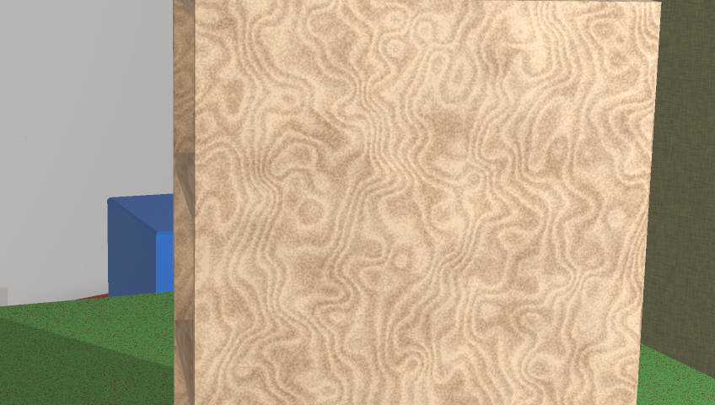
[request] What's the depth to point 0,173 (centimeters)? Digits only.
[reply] 430.0
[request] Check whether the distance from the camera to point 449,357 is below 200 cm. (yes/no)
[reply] yes
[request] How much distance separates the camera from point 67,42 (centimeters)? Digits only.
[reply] 438.5
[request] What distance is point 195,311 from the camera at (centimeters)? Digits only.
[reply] 102.1
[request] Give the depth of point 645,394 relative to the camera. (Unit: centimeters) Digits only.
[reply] 157.1
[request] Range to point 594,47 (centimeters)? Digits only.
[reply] 103.3
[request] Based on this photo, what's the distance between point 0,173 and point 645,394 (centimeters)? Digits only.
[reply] 304.0
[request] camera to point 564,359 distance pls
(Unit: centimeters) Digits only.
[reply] 107.6
